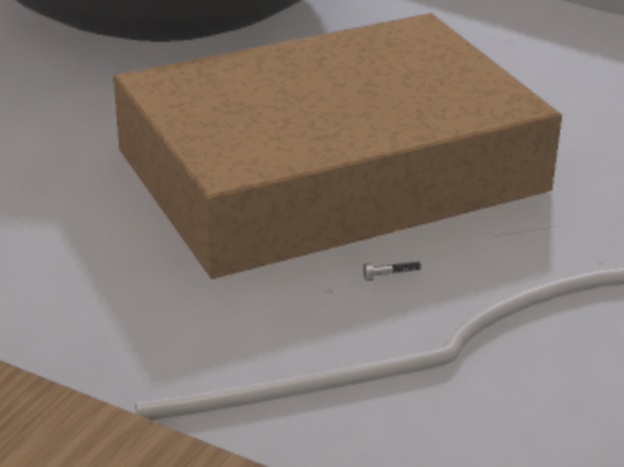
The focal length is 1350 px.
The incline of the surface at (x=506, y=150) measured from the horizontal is 90°.
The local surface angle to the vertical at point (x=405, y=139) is 88°.
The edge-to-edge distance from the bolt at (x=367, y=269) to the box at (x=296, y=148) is 1.6 cm.
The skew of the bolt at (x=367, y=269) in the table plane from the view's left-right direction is 13°.
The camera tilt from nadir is 56°.
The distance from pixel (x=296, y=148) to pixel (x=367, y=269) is 4.5 cm.
